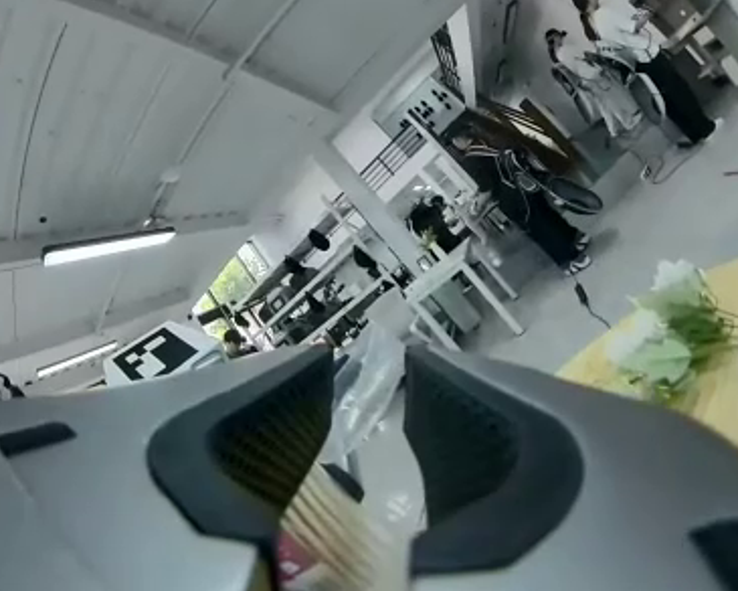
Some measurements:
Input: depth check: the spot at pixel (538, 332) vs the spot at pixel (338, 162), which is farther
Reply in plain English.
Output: The spot at pixel (338, 162) is farther.
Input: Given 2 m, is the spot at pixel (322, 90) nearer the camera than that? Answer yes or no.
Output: No.
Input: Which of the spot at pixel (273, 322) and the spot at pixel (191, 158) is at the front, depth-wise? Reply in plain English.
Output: Closer: the spot at pixel (191, 158)
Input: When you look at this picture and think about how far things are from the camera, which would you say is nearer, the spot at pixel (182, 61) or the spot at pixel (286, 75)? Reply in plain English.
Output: The spot at pixel (182, 61) sits closer.
